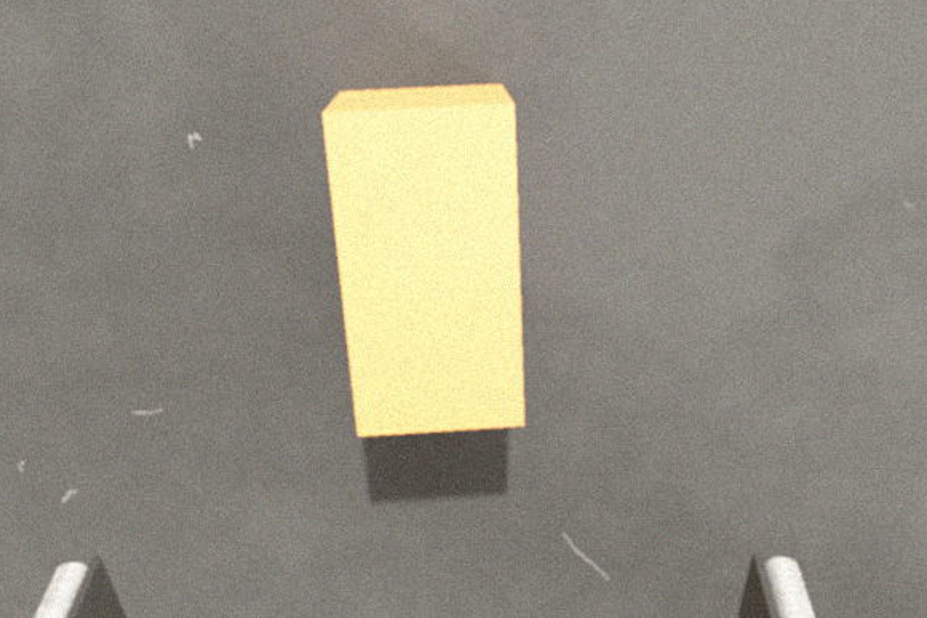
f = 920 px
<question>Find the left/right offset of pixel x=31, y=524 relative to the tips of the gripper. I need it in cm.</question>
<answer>11.7 left</answer>
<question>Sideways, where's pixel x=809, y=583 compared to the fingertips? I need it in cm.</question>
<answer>10.1 right</answer>
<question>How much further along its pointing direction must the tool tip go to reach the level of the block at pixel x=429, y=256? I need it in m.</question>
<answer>0.087</answer>
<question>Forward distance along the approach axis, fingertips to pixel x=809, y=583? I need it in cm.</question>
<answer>9.7</answer>
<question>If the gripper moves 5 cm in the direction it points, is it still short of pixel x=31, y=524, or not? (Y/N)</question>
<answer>Y</answer>
